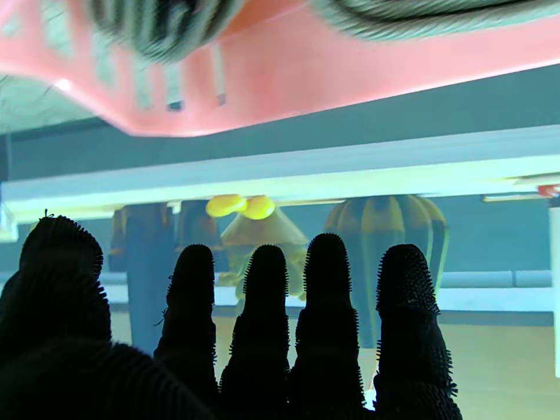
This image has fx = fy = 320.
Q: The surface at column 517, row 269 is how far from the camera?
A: About 37.0 centimetres.
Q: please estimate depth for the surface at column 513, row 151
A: About 36.4 centimetres.
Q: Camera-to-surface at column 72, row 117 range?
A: About 45.8 centimetres.
